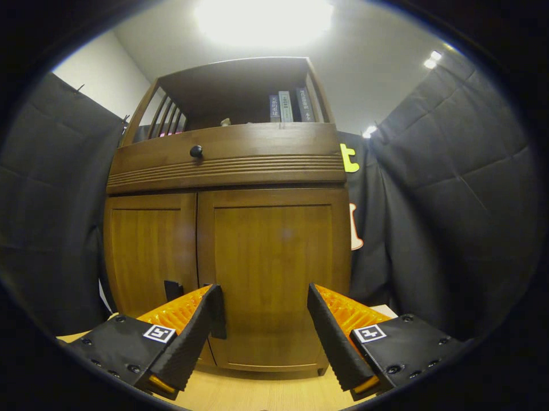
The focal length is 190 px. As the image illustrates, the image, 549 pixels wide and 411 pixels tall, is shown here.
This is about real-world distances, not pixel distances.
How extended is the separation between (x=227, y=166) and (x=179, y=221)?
14.8cm

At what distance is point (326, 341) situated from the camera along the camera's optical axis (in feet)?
0.255

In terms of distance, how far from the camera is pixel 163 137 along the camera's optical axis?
34.6cm

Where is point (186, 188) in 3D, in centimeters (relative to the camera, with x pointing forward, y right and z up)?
(32.1, -16.9, 3.8)

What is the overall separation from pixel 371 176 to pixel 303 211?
3.415 ft

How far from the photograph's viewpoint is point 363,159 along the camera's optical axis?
3.870ft

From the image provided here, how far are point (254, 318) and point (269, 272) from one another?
0.369 ft

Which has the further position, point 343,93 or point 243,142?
point 343,93

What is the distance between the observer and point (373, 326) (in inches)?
2.54

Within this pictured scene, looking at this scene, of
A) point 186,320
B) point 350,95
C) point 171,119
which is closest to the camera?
point 186,320

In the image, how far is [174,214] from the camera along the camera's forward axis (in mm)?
308

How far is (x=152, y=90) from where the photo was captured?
1.440ft

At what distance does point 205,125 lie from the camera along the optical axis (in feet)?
2.432

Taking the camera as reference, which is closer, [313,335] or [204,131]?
[313,335]

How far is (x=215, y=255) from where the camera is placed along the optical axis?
0.977 feet

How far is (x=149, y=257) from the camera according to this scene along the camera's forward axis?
0.292 m

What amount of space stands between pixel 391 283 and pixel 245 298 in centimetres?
96.9

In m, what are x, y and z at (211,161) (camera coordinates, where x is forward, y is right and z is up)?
(0.326, -0.118, 0.097)

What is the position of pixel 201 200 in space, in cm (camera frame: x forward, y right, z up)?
(31.4, -13.2, 1.1)

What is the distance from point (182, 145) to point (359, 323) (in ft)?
1.386

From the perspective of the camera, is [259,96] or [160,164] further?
[259,96]

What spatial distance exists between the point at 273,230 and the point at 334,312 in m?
0.217

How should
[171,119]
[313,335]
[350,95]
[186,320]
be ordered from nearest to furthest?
[186,320], [313,335], [171,119], [350,95]
